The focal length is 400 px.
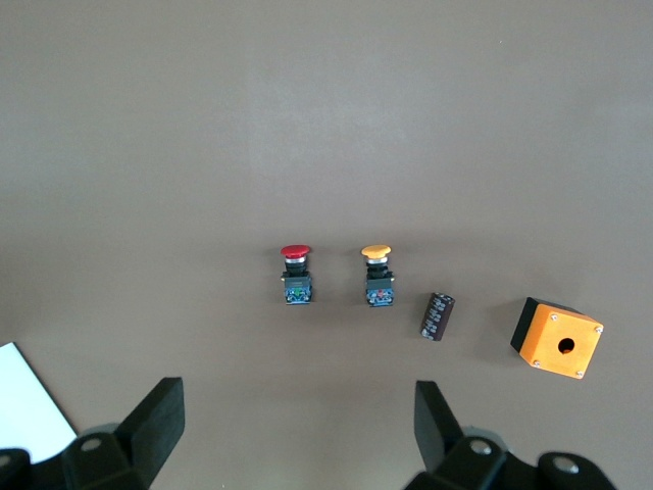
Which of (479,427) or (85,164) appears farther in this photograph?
(479,427)

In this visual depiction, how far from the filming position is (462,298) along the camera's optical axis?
1.828 ft

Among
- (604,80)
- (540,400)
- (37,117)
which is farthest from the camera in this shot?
(540,400)

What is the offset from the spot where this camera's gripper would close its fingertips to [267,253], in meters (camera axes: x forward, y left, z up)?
(0.392, 0.075, 0.050)

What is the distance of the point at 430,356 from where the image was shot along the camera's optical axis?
575 mm

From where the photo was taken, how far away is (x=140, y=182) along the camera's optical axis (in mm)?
544

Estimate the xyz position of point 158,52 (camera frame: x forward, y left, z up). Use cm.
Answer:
(51.1, 22.3, 25.3)

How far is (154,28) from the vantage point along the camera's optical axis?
1.659 ft

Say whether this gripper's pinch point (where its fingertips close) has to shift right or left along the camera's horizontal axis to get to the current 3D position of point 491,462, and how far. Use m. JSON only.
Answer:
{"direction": "right", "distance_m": 0.052}

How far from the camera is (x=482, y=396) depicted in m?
0.584

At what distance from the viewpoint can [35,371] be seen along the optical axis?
23.74 inches

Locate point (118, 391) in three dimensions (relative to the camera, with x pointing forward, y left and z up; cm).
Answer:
(60.4, 32.5, -22.4)

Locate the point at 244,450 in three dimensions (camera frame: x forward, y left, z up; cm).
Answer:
(61.6, 13.3, -32.0)

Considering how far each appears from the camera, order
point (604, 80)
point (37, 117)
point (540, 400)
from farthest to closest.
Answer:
1. point (540, 400)
2. point (37, 117)
3. point (604, 80)

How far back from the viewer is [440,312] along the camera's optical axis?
0.533 metres

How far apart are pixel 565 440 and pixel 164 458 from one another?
658 millimetres

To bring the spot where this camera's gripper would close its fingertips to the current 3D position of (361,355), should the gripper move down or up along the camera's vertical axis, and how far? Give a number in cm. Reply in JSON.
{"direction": "down", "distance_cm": 10.0}

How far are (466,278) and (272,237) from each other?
277 millimetres

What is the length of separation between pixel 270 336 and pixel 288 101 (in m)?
0.329

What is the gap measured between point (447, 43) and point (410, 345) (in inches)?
16.12

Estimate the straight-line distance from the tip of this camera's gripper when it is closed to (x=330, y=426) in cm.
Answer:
48.9

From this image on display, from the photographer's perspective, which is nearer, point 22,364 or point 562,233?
point 562,233

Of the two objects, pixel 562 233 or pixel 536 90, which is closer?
pixel 536 90

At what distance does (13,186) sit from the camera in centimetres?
55.1

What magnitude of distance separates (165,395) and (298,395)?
49.2 cm

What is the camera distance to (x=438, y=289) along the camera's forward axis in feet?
1.825

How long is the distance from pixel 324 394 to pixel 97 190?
440mm
